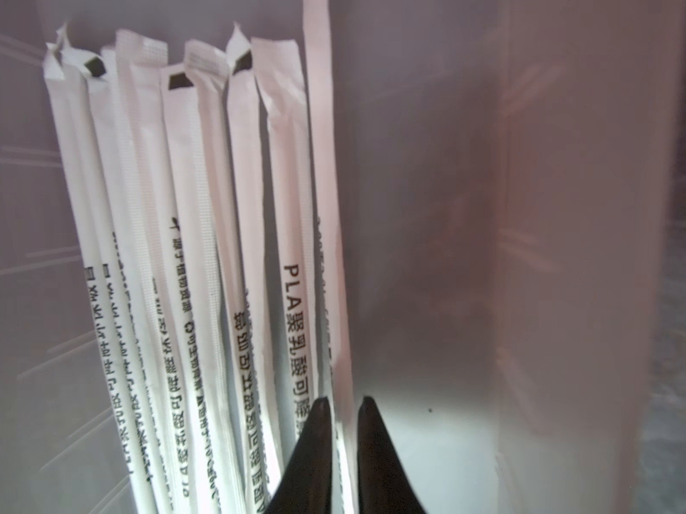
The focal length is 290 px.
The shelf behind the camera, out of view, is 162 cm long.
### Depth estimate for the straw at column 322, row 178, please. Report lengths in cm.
9.6 centimeters from the camera.

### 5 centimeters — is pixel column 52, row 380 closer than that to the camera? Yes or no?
no

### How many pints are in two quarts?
Four pints

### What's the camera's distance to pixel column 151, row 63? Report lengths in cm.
About 9.8 centimeters.

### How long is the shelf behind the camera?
162 cm

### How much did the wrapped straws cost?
Can't tell from the photo.

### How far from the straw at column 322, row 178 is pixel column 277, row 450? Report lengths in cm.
Roughly 10.0 centimeters in a straight line.

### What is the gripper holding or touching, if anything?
The gripper's tips are at one of the wrapped straws, but it's not clear whether they are gripping it.

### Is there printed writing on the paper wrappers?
Yes, the wrappers have dark printed writing on them.

